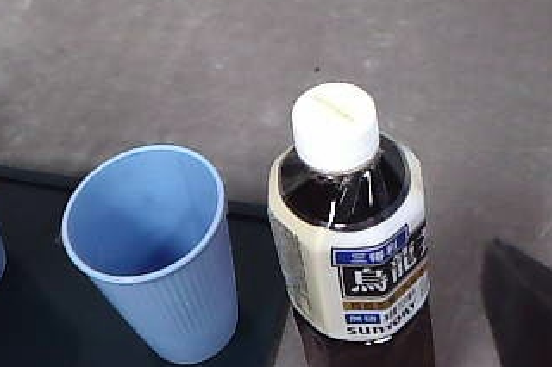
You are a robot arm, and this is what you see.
**Move the end effector until it points at the tray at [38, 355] — how far in each direction, sideways and vertical?**
0.103 metres to the left, then 0.241 metres down

**Can you tell how far the tray is from the camera?**
0.454 metres

**How far are the fingers' ends from the dark bottle at [345, 192]?**
0.168 metres

